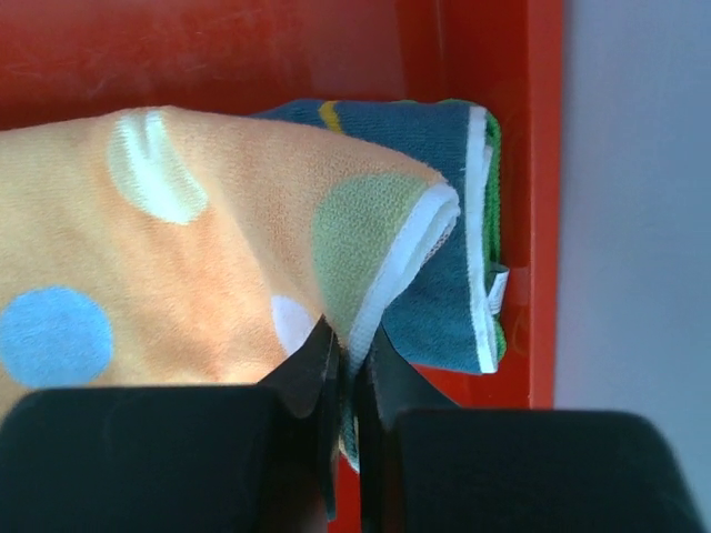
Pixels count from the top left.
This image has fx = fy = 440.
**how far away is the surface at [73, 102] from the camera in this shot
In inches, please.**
8.0 inches.

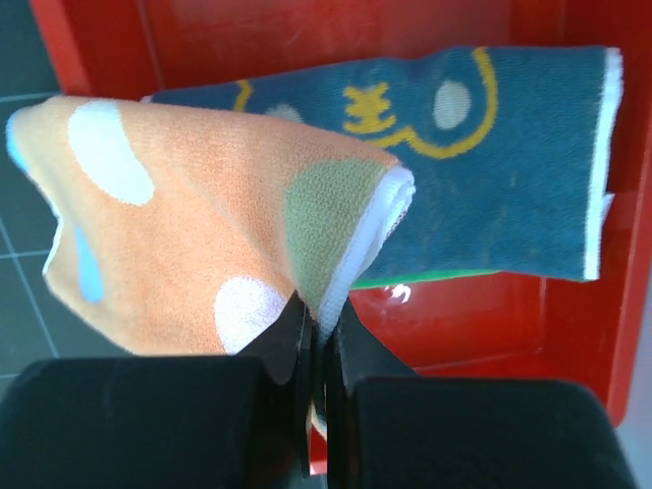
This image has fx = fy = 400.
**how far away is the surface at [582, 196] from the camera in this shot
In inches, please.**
8.2 inches.

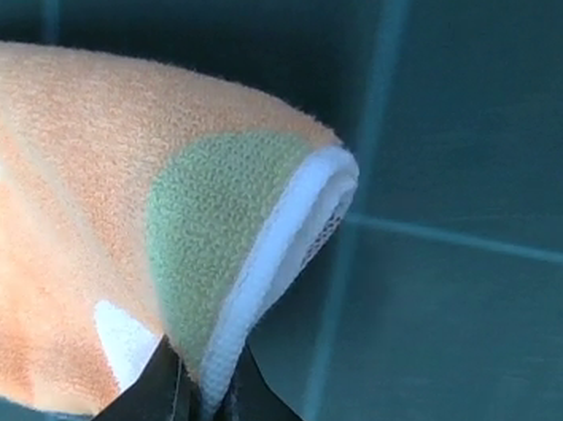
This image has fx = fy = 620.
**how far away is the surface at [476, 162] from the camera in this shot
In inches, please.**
7.5 inches.

